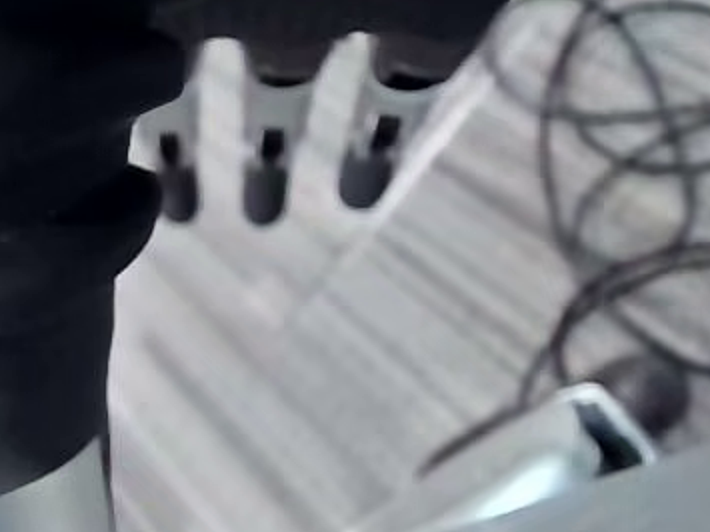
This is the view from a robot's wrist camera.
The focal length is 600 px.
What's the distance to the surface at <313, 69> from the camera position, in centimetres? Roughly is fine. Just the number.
13
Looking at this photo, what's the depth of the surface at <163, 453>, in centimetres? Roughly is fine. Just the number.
60
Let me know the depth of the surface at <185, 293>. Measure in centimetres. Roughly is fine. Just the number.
61
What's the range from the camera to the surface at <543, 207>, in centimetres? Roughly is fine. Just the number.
48
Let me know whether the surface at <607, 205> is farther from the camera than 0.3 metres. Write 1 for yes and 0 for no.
1
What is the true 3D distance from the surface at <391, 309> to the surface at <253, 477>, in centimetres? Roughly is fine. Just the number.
21
